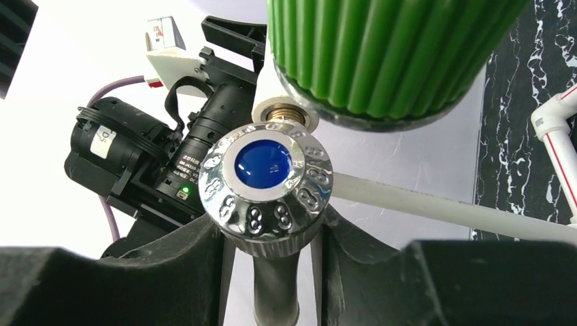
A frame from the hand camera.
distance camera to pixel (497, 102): 54 centimeters
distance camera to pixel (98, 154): 21 centimeters
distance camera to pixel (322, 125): 62 centimeters
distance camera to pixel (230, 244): 12 centimeters
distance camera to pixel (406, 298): 4 centimeters
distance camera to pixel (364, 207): 60 centimeters
